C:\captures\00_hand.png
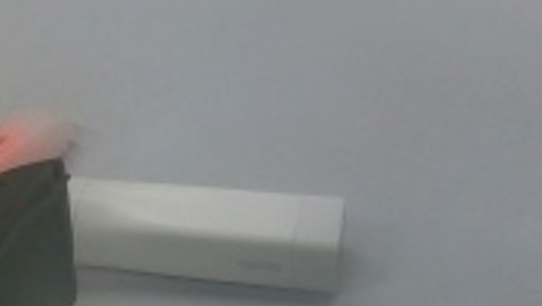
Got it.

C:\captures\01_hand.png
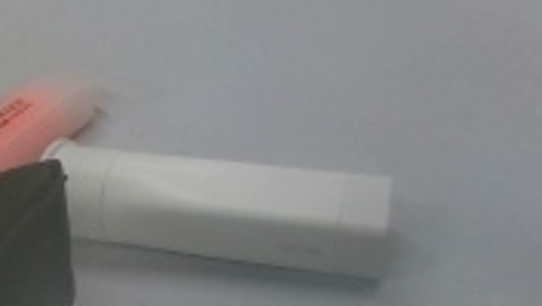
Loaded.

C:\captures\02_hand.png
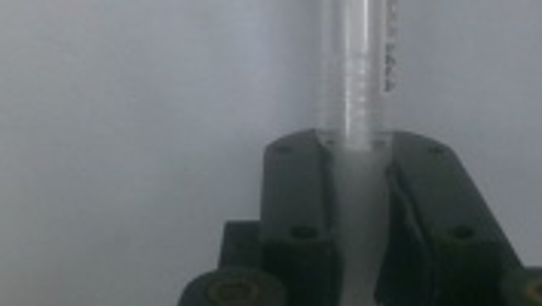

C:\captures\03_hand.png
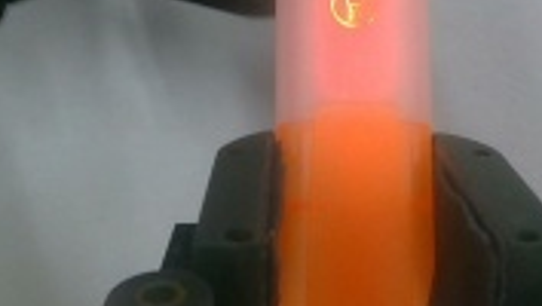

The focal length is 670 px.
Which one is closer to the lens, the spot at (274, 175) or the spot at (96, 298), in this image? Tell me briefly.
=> Should be the spot at (274, 175).
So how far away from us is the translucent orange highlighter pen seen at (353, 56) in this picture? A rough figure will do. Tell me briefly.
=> Looks like 3 inches.
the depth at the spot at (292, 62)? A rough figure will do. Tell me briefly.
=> Maybe 3 inches.
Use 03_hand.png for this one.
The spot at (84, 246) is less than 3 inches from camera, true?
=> No.
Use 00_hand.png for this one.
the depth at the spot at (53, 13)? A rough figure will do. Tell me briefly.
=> I'd estimate 12 inches.
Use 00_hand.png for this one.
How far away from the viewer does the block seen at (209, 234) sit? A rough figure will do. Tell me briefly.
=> I'd estimate 7 inches.
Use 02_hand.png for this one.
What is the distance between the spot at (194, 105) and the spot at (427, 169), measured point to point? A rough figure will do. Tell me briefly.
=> I get 2 inches.
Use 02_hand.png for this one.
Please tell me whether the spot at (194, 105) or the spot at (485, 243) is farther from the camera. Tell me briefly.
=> I think the spot at (194, 105).
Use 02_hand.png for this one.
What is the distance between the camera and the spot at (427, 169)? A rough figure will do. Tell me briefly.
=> It's roughly 4 inches from the lens.
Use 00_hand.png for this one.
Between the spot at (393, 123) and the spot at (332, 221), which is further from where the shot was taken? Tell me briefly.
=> The spot at (393, 123), it's more distant.
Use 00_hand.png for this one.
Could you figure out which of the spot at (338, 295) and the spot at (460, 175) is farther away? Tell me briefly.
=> The spot at (460, 175) sits farther back.
